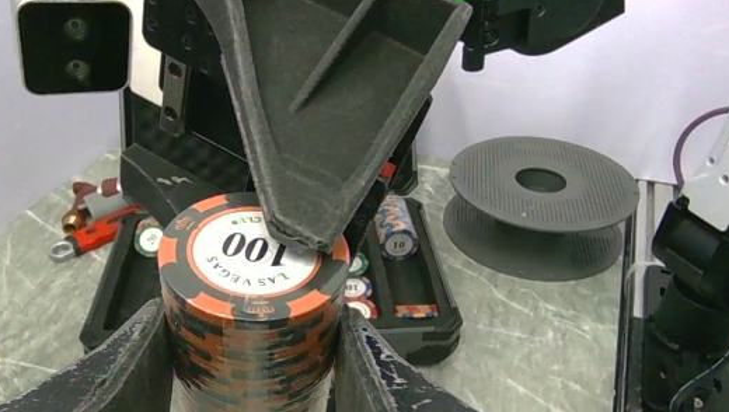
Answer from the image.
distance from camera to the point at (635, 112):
80.0 cm
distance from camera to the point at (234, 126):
24.2 cm
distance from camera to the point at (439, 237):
72.2 cm
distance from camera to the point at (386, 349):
11.1 cm
